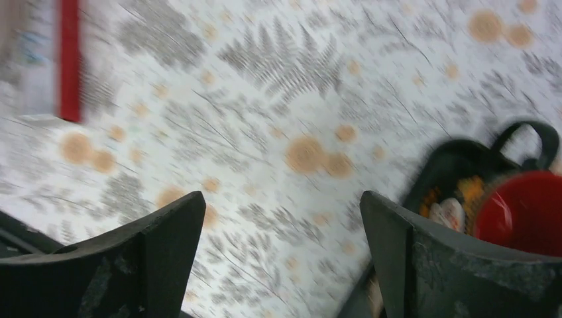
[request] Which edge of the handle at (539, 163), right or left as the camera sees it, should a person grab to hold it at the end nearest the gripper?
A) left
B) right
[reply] A
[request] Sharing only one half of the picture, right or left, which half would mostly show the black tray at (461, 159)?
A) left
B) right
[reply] B
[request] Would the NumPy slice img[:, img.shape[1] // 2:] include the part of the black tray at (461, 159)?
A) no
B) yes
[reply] B
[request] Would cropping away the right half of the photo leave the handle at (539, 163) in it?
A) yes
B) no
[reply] B
